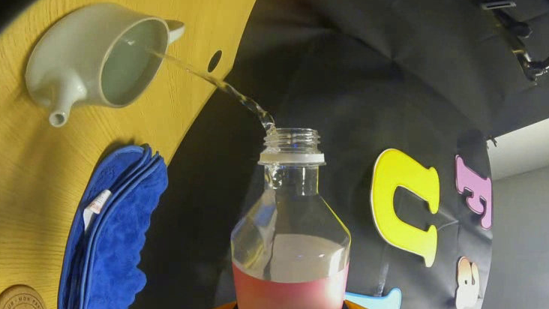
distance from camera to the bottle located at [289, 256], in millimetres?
approx. 88 millimetres

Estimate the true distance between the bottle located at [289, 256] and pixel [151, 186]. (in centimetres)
approx. 23.8 centimetres

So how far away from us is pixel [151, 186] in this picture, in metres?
approx. 0.267 metres

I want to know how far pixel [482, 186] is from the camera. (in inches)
approx. 34.1 inches

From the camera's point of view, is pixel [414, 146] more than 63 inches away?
no

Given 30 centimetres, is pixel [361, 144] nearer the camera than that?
no

